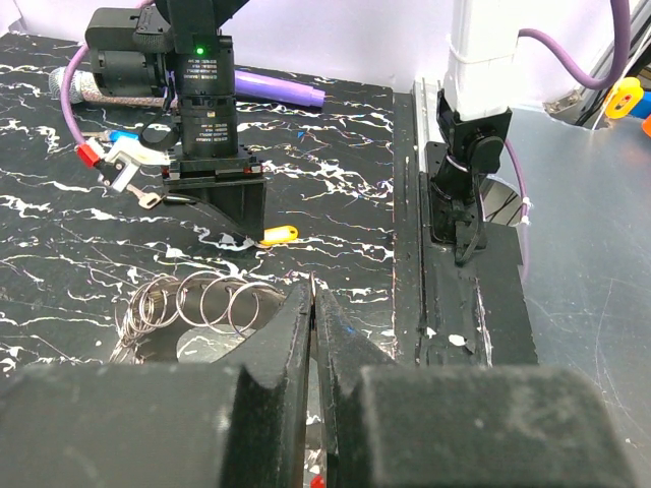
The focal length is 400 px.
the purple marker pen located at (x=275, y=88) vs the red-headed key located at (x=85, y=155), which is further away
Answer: It's the purple marker pen.
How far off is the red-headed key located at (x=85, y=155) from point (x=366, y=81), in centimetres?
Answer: I'd say 53.6 centimetres.
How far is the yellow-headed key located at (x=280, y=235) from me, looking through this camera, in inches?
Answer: 18.8 inches, roughly.
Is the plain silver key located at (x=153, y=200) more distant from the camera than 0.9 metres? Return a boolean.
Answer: false
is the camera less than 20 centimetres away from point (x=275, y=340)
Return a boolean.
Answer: true
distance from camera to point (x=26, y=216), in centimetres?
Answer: Roughly 46.5 centimetres from the viewpoint.
